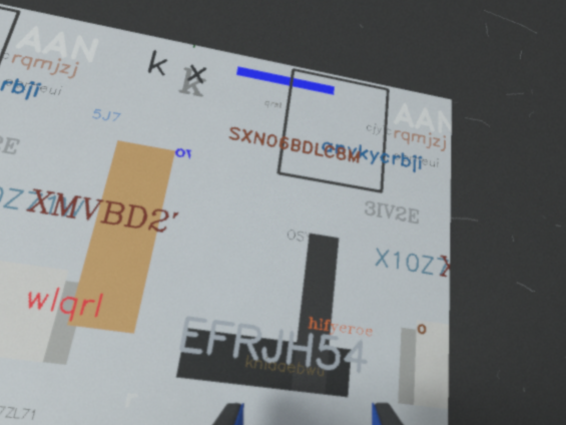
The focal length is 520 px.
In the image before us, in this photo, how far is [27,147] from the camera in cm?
20.2

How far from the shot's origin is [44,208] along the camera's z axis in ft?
0.641

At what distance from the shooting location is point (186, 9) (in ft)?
0.765

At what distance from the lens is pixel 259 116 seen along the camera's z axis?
22.0cm

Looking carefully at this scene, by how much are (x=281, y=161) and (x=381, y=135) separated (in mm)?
46

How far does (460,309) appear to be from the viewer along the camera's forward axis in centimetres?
20.5

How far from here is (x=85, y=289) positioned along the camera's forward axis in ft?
0.618

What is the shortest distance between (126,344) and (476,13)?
22.2 centimetres

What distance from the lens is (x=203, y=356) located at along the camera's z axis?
18.6 centimetres

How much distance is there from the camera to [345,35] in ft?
0.791

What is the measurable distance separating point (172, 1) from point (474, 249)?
16.9 centimetres

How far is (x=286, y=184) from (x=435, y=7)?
0.125 meters

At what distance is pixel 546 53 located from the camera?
0.840 ft

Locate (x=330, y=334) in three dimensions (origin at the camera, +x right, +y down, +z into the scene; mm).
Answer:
(18, 45, 195)

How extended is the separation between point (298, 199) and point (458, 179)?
0.072 m

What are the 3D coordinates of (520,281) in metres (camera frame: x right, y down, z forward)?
(0.099, 0.029, 0.213)

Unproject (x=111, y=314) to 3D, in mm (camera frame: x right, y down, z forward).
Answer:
(-59, 35, 187)
